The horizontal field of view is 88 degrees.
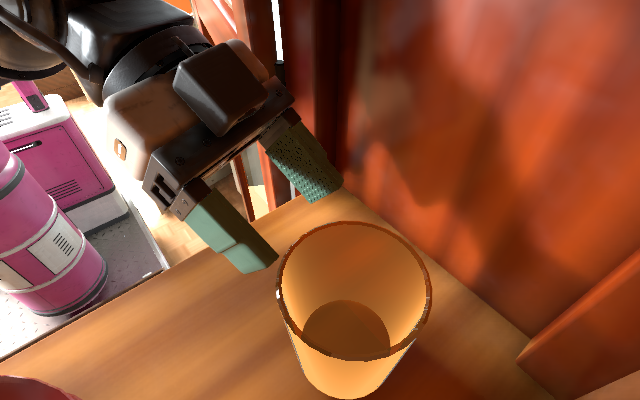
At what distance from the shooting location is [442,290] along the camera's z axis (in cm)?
26.5

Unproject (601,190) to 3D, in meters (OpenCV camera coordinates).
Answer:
(0.135, -0.005, 0.158)

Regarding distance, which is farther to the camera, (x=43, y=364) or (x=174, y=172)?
(x=43, y=364)

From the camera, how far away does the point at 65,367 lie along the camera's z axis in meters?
0.227

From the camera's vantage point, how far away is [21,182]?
2.514 feet

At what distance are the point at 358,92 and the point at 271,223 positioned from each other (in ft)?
0.465

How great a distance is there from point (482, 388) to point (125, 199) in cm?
144.2

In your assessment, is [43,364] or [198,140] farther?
[43,364]

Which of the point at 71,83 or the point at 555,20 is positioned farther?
the point at 71,83

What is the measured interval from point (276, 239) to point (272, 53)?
16.0cm

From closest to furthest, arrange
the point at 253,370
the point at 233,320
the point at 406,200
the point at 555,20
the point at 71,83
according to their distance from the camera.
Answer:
the point at 555,20, the point at 253,370, the point at 233,320, the point at 406,200, the point at 71,83

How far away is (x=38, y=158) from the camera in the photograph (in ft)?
3.161

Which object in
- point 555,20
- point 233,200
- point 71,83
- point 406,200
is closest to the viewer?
point 555,20

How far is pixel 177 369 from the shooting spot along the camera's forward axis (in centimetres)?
22.6

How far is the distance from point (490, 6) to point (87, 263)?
1.157 meters

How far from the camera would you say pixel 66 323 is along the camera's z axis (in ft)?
3.047

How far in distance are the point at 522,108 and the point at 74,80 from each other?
9.603 feet

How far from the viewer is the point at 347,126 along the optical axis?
295mm

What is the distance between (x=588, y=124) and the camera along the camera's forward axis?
0.150 m

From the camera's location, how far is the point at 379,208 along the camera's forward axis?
31.5 centimetres

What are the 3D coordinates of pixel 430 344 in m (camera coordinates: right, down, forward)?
(0.079, 0.103, 0.236)

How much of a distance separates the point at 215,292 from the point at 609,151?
0.261 meters

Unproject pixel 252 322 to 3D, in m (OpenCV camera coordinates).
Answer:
(-0.051, 0.092, 0.248)
